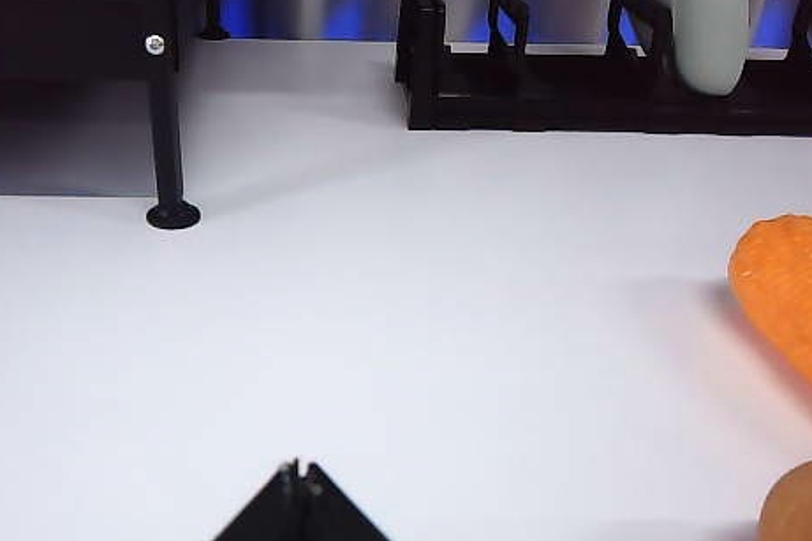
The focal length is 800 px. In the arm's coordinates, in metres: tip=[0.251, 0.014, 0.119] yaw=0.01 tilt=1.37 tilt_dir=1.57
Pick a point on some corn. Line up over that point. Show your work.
Corn: pixel (798, 303)
Spot straight below the gripper: below the image
Gap right in the image ≈ 0.194 m
Gap up in the image ≈ 0.169 m
Image right, in the arm's axes = (cos(yaw), sin(yaw)) = (cos(0.01), sin(0.01)) = (1.000, 0.010)
Image up, in the arm's axes = (-sin(yaw), cos(yaw)) = (-0.010, 1.000)
Move = gap right * image right + gap up * image up = 0.194 * (1.000, 0.010) + 0.169 * (-0.010, 1.000) = (0.192, 0.171) m
Target = tip + move = (0.251, 0.014) + (0.192, 0.171) = (0.443, 0.185) m
Length of the move = sqrt(0.192^2 + 0.171^2) = 0.257 m
Lined up before the move (within 0.02 m)? 0.257 >= 0.02, so no
